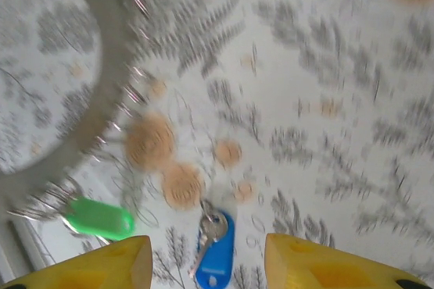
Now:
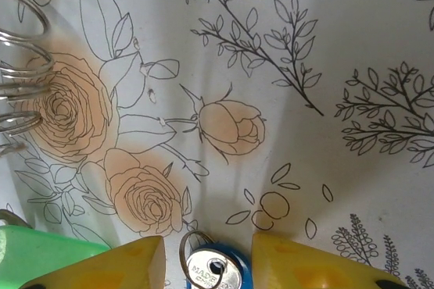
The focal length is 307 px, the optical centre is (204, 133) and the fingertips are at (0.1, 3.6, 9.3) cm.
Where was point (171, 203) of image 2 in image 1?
[195, 190]
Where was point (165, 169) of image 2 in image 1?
[195, 173]
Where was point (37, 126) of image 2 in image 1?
[134, 153]
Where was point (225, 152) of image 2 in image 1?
[224, 164]
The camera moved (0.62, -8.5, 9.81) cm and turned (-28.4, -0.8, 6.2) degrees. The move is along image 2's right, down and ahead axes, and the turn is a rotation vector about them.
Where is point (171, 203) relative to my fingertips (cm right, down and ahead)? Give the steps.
Same point in image 1: (195, 190)
Lens distortion: small
Without the rotation = (195, 190) rotated by (28.4, 0.8, -6.2) degrees = (197, 35)
Disparity in y = 35 - 203 = -168 px
Pixels from centre = 35 - 133 = -98 px
Depth = (focal length · move down - pixels from centre · move ahead) / disparity = (307 · (-8.5) - (-98) · 9.81) / (-168) = (-2609.5 - (-961.38)) / (-168) = -1648.12 / (-168) = 9.8 cm
Right of the camera = (x - centre x) · depth / focal length = (171 - 204) · 9.8 / 307 = -1.1 cm
Down from the camera = (y - centre y) · depth / focal length = (203 - 133) · 9.8 / 307 = 2.2 cm
From the fingertips = (right, down, depth) - fingertips = (-1.1, 2.2, 9.8) - (0.1, 3.6, 9.3) = (-1.2, -1.4, 0.5) cm
If I closed now, would that point be between the fingertips? maybe
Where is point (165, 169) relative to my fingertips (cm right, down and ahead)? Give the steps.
Same point in image 1: (195, 173)
Lens distortion: small
Without the rotation = (195, 173) rotated by (28.4, 0.8, -6.2) degrees = (195, 16)
Disparity in y = 16 - 169 = -153 px
Pixels from centre = 16 - 133 = -117 px
Depth = (focal length · move down - pixels from centre · move ahead) / disparity = (307 · (-8.5) - (-117) · 9.81) / (-153) = (-2609.5 - (-1147.77)) / (-153) = -1461.73 / (-153) = 9.6 cm
Right of the camera = (x - centre x) · depth / focal length = (165 - 204) · 9.6 / 307 = -1.2 cm
Down from the camera = (y - centre y) · depth / focal length = (169 - 133) · 9.6 / 307 = 1.1 cm
From the fingertips = (right, down, depth) - fingertips = (-1.2, 1.1, 9.6) - (0.1, 3.6, 9.3) = (-1.3, -2.5, 0.3) cm
If I closed now, would that point be between the fingertips? no
